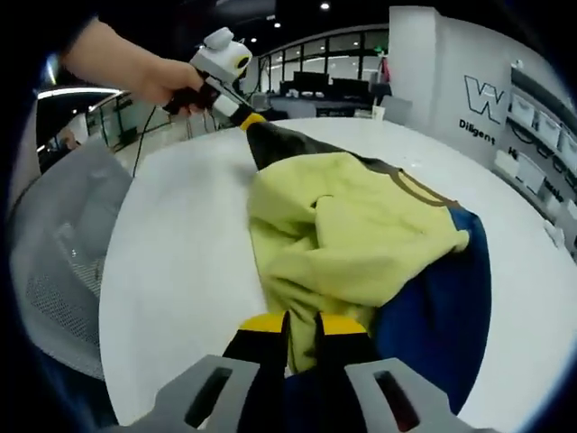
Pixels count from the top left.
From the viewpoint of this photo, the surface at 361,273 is 10.5 centimeters away.
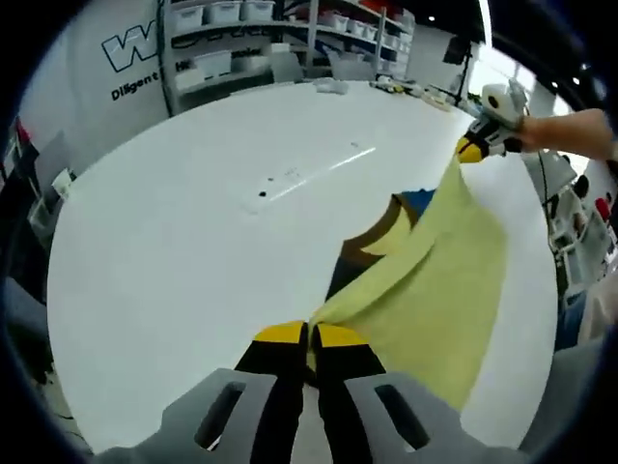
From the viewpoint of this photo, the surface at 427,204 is 28.0 centimeters away.
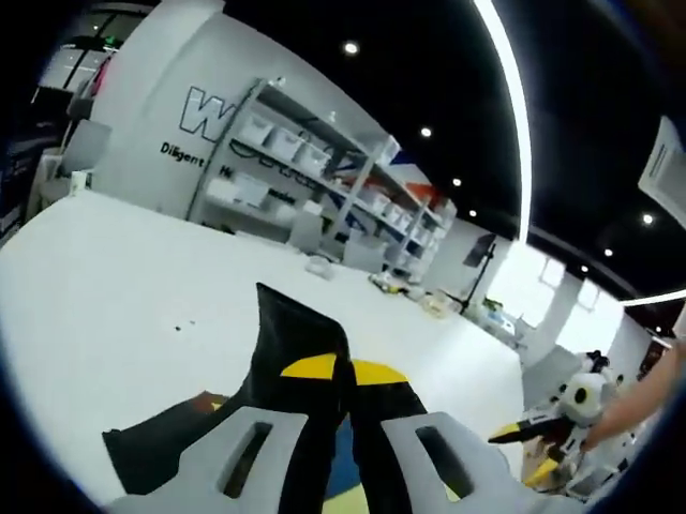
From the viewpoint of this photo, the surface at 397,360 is 54.4 centimeters away.
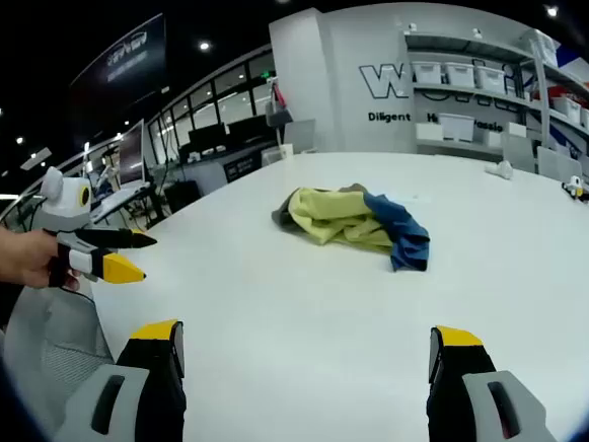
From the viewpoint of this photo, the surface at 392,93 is 204.6 centimeters away.
